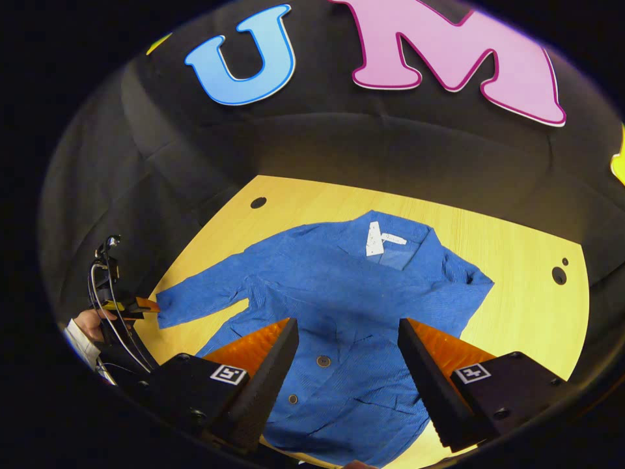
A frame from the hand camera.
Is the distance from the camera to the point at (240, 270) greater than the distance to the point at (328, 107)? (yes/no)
yes
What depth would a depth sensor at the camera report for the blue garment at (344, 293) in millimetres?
about 360mm
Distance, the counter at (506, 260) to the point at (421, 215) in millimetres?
about 241mm
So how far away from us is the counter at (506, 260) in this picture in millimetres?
about 297mm
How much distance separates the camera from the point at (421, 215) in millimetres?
about 442mm
